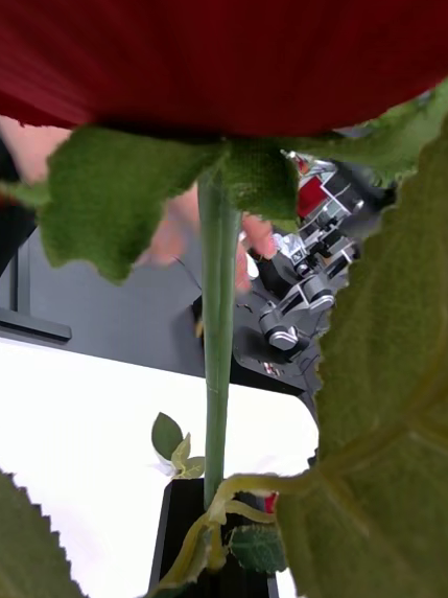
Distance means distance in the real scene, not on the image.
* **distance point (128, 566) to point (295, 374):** 7 feet
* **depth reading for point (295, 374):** 9 feet
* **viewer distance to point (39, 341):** 5 feet
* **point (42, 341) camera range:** 5 feet
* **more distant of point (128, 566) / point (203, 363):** Point (203, 363)
